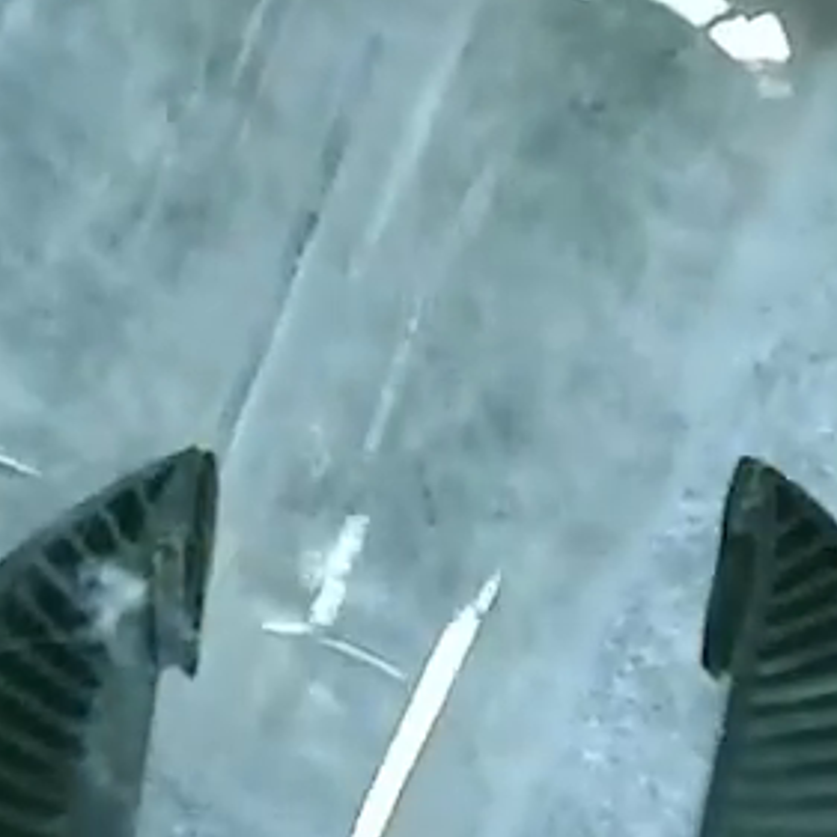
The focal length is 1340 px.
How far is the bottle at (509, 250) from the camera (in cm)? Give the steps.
Physical size ≈ 4.5 cm
Opposite edges: (339, 182), (717, 334)
Apparent size = √((717 - 339)² + (334 - 182)²) = 407 px
Distance = focal length × physical size / apparent size = 1340 × 4.5 / 407 = 14.8 cm
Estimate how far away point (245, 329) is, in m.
0.15
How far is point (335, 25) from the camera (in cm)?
14.3
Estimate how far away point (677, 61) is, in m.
0.14
